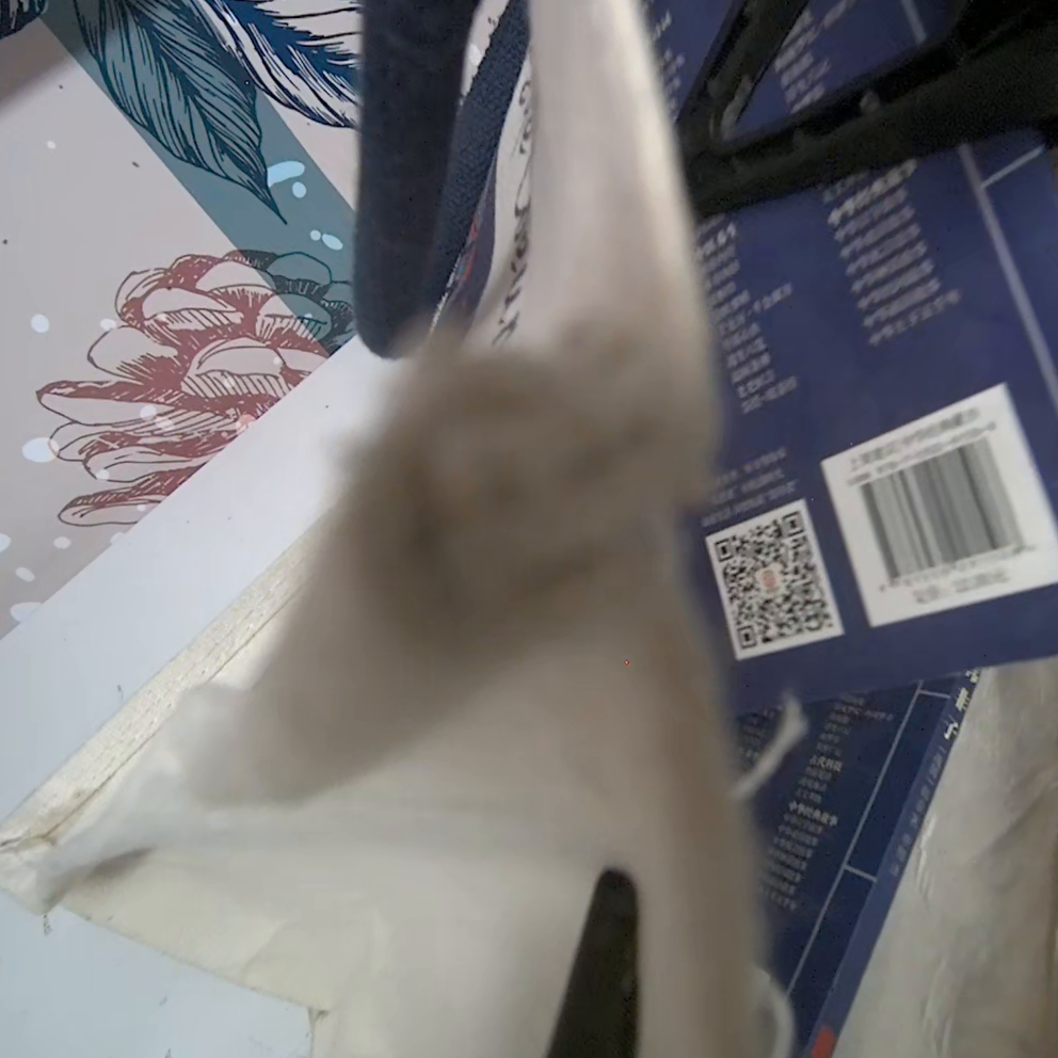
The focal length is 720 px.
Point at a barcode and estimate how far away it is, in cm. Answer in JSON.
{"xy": [941, 515], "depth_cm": 11.7}
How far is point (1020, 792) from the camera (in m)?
0.18
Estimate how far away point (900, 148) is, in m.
0.12
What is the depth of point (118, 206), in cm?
49.0
